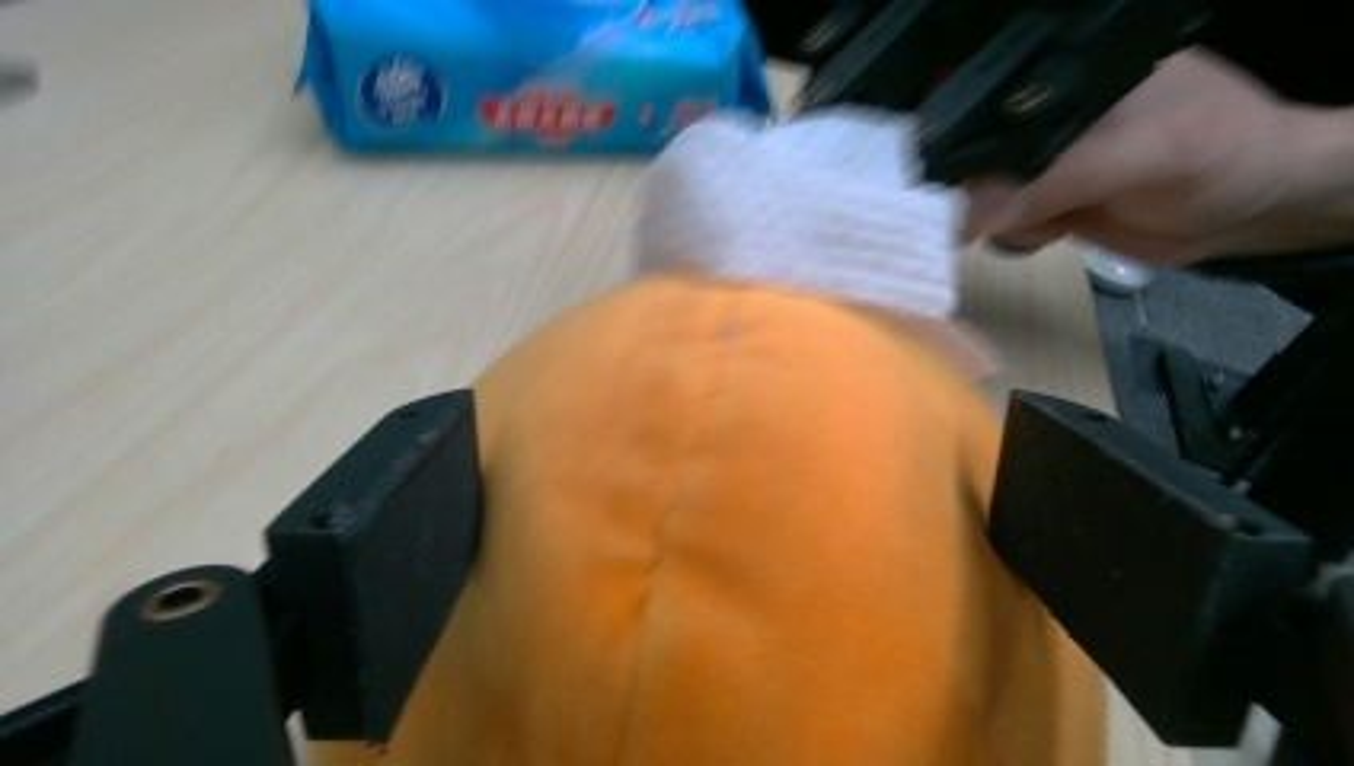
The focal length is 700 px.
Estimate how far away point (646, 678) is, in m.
0.079
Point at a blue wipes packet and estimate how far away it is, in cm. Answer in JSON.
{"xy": [435, 75], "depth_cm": 29.1}
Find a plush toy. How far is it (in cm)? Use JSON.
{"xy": [745, 604], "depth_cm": 8.2}
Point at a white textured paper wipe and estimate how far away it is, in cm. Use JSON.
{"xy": [793, 205], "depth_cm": 13.5}
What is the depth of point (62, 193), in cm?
27.3
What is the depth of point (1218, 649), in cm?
6.6
